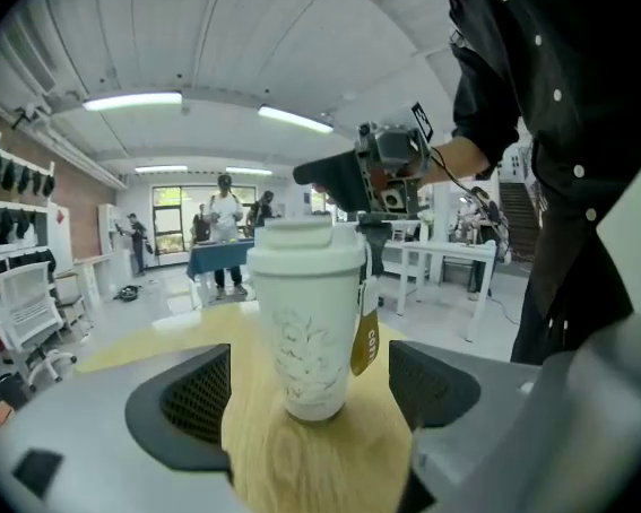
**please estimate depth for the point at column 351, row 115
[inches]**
Somewhere near 100.2 in.

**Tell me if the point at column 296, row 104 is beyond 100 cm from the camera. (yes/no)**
yes

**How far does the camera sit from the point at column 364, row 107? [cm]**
It's 228.5 cm away.

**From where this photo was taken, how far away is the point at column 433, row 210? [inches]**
About 103.6 in from the camera.

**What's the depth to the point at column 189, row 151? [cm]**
About 287.4 cm.

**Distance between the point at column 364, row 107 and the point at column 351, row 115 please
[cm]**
~32.3 cm

